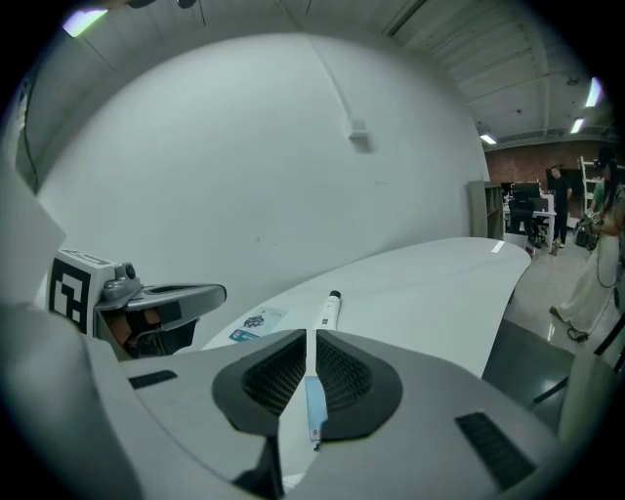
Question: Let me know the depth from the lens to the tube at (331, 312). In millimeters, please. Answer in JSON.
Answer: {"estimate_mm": 333}

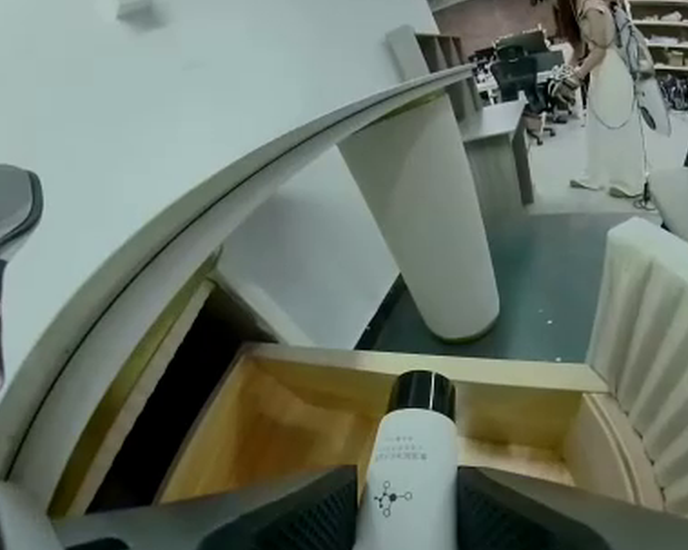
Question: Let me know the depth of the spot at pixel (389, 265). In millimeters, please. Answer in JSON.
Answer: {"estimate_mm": 1178}

